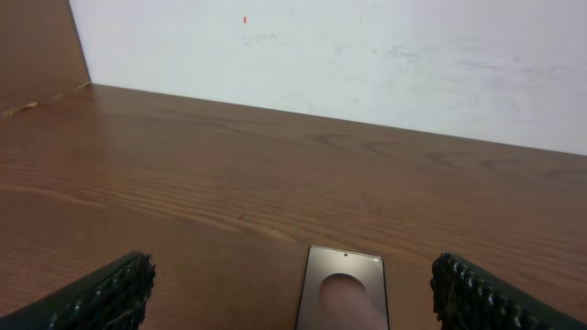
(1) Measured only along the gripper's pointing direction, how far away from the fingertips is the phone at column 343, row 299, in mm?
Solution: About 112 mm, forward only.
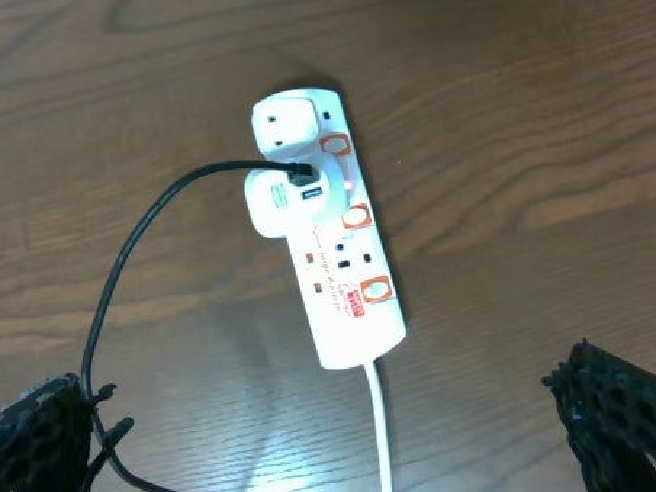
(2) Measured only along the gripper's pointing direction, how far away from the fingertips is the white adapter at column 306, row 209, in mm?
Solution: About 218 mm, forward only.
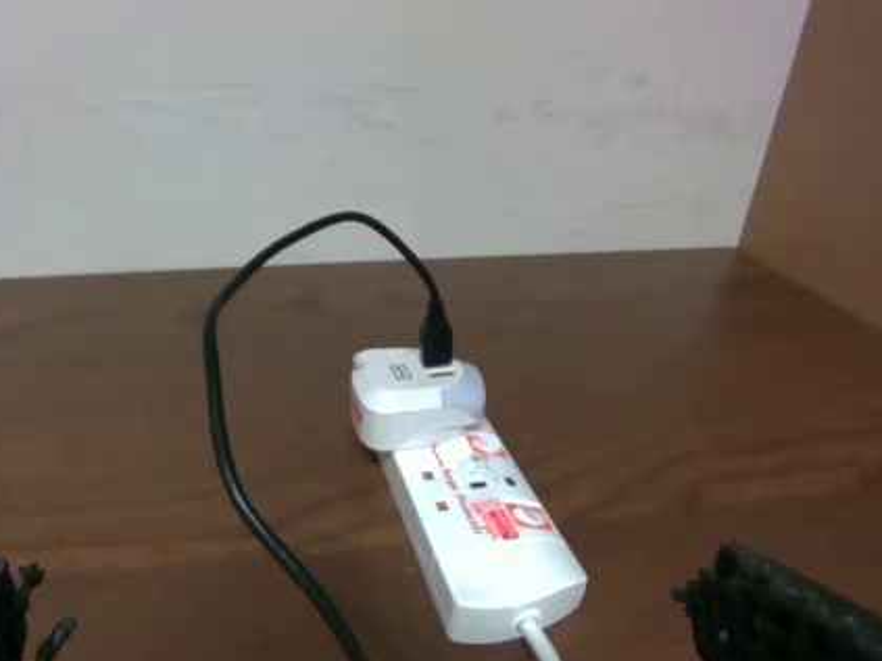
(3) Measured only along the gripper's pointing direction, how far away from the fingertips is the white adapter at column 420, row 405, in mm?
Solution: About 238 mm, forward only.
